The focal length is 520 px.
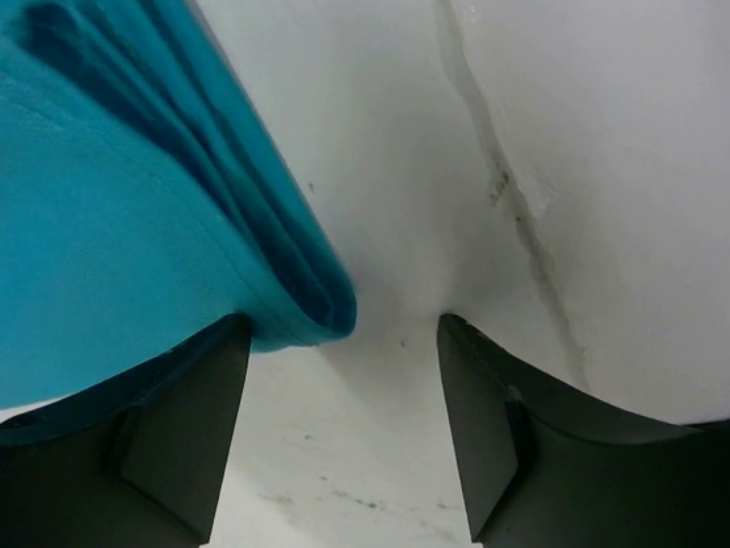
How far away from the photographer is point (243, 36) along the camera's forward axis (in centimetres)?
10.8

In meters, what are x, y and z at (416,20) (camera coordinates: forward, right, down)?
(0.098, 0.010, -0.049)

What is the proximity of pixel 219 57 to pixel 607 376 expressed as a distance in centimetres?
13.1

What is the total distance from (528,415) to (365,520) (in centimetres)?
19.7

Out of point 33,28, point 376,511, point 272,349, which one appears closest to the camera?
point 33,28

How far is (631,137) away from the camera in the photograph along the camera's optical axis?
10.1cm

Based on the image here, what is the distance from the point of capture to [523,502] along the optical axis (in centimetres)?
7.5

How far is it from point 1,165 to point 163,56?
6.3 cm

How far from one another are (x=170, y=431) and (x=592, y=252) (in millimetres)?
98

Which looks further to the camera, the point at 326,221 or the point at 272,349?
the point at 272,349

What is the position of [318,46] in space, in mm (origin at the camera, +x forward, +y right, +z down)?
(106, -10, -47)

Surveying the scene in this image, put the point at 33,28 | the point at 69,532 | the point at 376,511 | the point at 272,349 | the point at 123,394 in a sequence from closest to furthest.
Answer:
1. the point at 69,532
2. the point at 123,394
3. the point at 33,28
4. the point at 272,349
5. the point at 376,511

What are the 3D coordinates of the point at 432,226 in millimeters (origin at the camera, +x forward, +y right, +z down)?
(128, 17, -12)

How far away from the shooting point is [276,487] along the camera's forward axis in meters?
0.24

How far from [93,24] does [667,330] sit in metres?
0.15

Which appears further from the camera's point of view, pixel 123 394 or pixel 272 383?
pixel 272 383

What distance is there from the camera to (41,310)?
17.4 centimetres

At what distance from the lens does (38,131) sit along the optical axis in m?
0.13

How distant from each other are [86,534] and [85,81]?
97 millimetres

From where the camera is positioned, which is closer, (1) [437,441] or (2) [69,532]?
(2) [69,532]

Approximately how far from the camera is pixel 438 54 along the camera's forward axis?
101 millimetres

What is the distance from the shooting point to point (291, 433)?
20.9cm

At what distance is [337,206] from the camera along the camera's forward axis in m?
0.13
